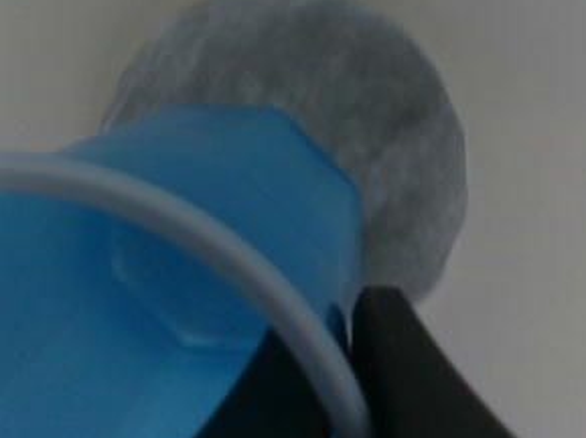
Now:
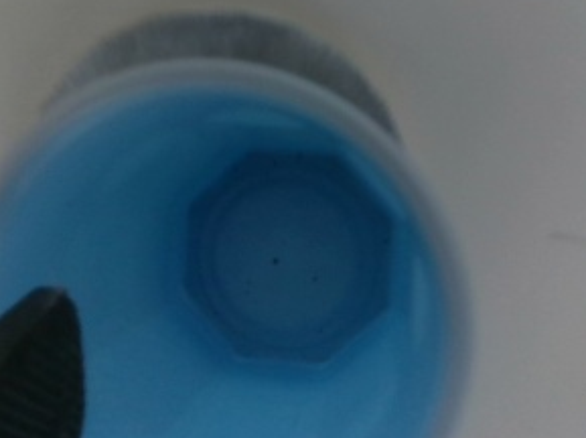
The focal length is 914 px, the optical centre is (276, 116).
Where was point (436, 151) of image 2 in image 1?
[484, 112]
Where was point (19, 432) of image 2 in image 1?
on the gripper
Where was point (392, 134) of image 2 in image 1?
[442, 96]
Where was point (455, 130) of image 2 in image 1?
[501, 94]
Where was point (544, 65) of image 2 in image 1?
[584, 34]
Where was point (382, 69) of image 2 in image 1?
[434, 38]
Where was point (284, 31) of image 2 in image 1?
[344, 3]
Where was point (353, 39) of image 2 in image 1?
[408, 11]
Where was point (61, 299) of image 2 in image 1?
on the gripper
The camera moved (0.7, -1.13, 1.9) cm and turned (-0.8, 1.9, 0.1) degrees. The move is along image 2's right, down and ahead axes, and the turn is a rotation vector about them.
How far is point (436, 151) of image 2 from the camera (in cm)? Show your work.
In image 1: (484, 112)
Lens distortion: small
With the camera's turn undone = (484, 112) rotated by (0.8, -1.9, -0.1) degrees = (452, 99)
Disparity in y = 99 − 151 = -52 px
Pixels from centre = 99 − 116 = -17 px
Depth = (focal length × move down − pixels from centre × move ahead) / disparity = (914 × (-1.13) − (-17) × 1.9) / (-52) = (-1032.82 − (-32.3)) / (-52) = -1000.52 / (-52) = 19.2 cm
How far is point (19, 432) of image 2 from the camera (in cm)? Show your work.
In image 1: it moves with the camera, so can't triangulate
Estimated depth ≈ 9.7 cm
